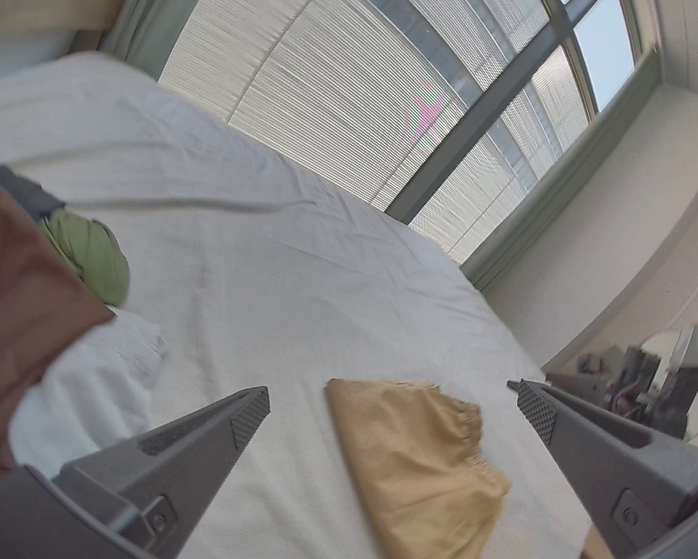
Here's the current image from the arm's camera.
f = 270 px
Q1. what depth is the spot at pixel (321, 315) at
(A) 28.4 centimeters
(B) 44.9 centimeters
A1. B

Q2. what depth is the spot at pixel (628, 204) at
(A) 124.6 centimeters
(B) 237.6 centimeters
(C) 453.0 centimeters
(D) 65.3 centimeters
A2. A

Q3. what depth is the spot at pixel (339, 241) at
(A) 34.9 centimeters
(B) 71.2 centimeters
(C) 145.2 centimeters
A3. B

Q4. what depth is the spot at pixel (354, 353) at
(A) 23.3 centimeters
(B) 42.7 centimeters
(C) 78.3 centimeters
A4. B

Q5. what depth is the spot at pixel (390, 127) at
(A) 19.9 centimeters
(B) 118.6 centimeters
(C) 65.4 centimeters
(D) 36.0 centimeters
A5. B

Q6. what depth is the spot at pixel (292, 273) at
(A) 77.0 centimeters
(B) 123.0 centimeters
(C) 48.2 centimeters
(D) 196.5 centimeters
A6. C

